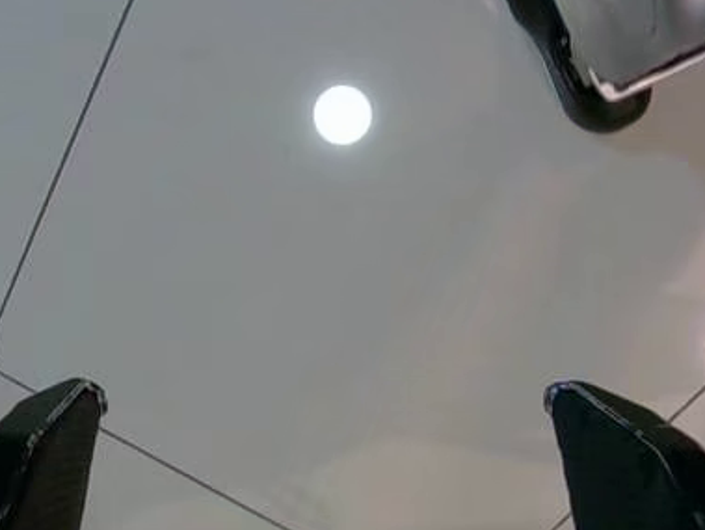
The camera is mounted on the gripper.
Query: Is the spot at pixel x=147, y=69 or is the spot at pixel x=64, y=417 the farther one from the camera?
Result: The spot at pixel x=147, y=69.
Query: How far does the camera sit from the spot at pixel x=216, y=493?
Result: 76.9 centimetres.
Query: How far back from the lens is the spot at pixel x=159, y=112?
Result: 62.2 centimetres.
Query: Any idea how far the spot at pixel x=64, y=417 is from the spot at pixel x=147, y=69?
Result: 56.6 centimetres.
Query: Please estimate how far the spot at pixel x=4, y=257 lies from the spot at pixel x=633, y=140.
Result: 56.4 centimetres.
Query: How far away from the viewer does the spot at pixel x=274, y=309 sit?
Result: 68.1 centimetres.
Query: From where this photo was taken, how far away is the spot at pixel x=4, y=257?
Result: 69.3 centimetres.
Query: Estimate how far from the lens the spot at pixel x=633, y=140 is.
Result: 61.2 centimetres.
